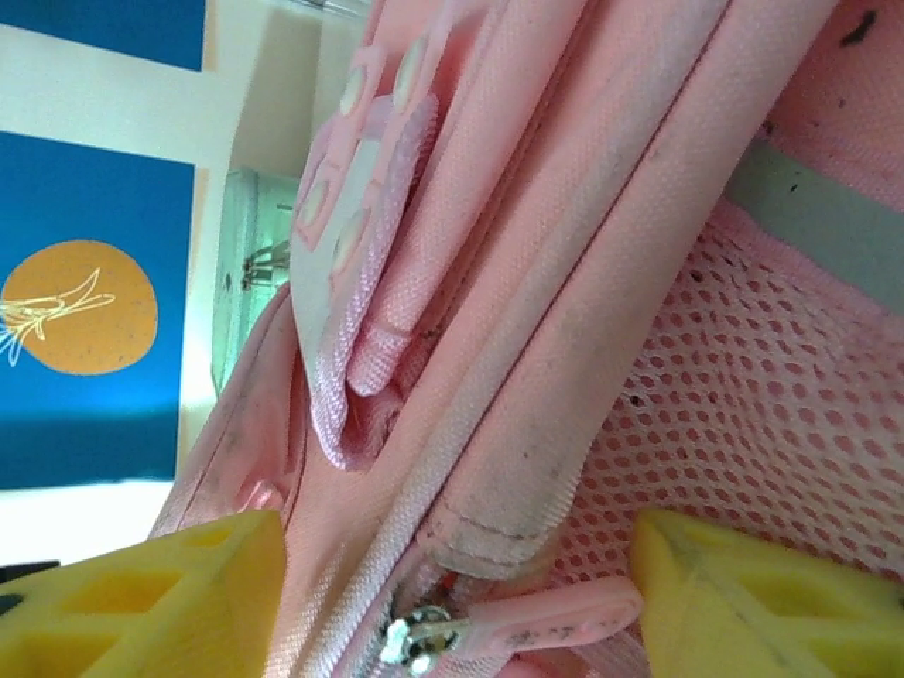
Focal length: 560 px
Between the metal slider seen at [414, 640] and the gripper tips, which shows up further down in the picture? The metal slider seen at [414, 640]
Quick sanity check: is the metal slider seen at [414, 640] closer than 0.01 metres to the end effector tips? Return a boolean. False
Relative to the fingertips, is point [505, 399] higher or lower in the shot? Higher
